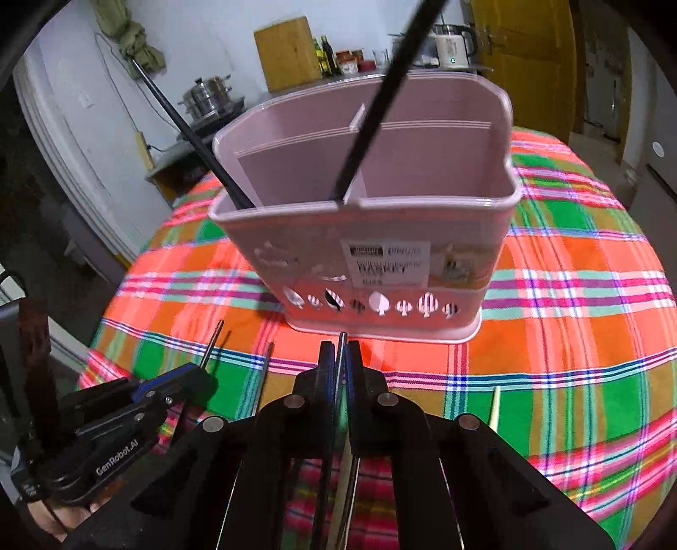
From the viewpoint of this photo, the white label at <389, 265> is 0.117 metres away.
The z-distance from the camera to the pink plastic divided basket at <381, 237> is 0.103 metres.
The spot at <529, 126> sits 1.055 metres from the camera.
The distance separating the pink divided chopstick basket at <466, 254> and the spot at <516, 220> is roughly 0.159 metres.
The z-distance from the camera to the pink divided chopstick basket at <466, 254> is 0.099 metres.
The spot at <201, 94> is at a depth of 0.911 metres.
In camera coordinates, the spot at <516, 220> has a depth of 0.197 metres.
